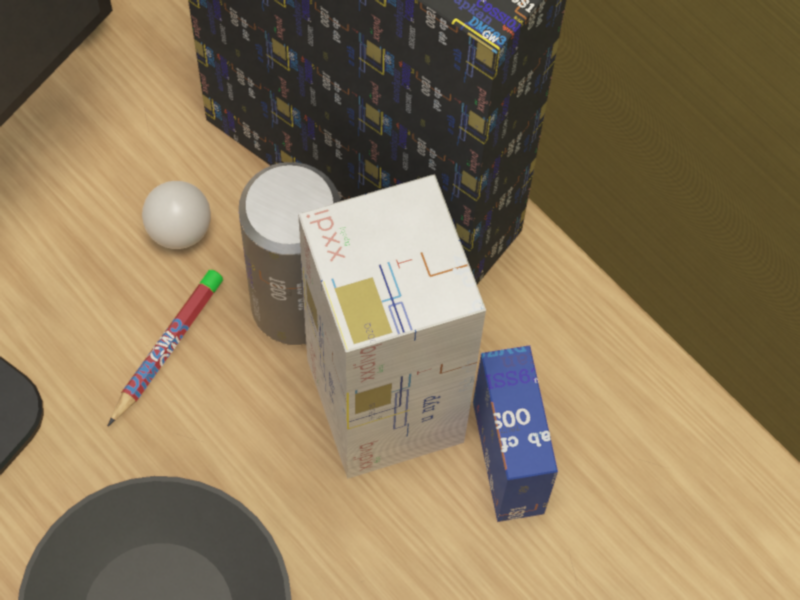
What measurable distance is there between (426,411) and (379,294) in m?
0.12

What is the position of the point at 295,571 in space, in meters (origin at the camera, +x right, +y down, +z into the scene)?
(-0.057, 0.149, 1.024)

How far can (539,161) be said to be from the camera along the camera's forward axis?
6.255 feet

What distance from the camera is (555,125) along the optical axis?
1.82m

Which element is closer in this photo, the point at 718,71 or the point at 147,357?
the point at 147,357

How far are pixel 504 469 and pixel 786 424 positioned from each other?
3.065 ft

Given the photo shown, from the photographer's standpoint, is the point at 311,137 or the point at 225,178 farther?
the point at 225,178

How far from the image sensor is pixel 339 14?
90.2 centimetres

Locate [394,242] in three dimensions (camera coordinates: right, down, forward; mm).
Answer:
(-3, -27, 890)

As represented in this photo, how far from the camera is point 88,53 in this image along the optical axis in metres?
1.15

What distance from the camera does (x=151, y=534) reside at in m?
1.02

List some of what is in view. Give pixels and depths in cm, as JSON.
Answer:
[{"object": "ball", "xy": [176, 214], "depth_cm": 106.6}]

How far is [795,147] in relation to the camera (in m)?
1.49

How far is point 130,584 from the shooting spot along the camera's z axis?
3.330 ft

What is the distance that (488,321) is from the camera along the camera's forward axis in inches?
42.73

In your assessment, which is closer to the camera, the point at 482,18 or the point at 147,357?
the point at 482,18

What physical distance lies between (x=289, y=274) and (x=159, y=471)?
14.9cm

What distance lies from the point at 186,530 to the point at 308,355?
0.394ft
